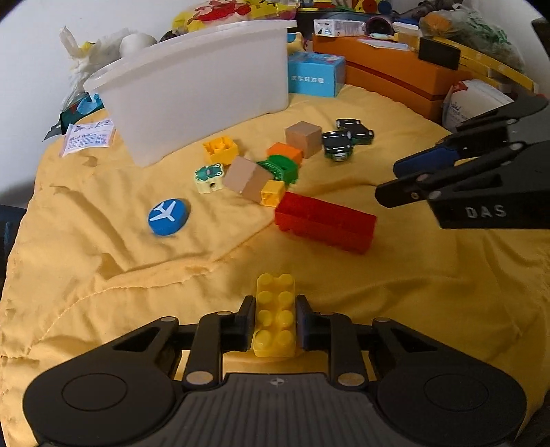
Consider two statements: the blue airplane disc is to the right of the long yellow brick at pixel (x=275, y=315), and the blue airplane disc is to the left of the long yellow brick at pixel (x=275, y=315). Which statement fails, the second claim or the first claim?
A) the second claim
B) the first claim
B)
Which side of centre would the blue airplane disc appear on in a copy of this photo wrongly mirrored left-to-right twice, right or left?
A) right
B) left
B)
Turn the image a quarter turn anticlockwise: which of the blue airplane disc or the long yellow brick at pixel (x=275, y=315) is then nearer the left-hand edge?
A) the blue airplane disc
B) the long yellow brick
A)
